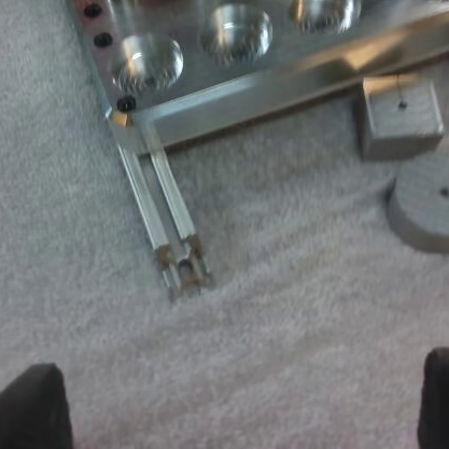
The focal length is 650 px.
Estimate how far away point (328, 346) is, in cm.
34.0
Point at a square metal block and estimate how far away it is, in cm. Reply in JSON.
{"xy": [401, 121], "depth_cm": 36.2}
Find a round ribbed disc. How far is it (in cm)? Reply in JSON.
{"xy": [442, 200], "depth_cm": 34.1}
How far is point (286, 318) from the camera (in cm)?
34.8
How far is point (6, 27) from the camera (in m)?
0.445
